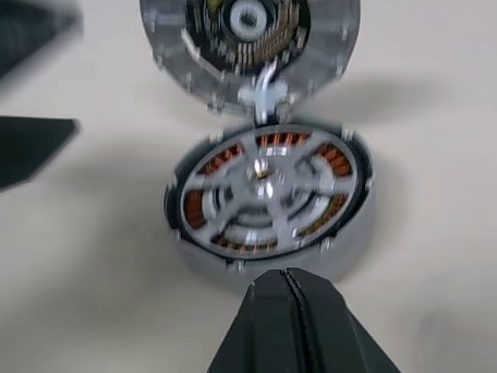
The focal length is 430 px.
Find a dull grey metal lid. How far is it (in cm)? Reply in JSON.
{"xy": [217, 27], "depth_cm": 19.1}
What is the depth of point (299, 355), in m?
0.067
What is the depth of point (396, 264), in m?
0.181
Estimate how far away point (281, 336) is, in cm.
6.9
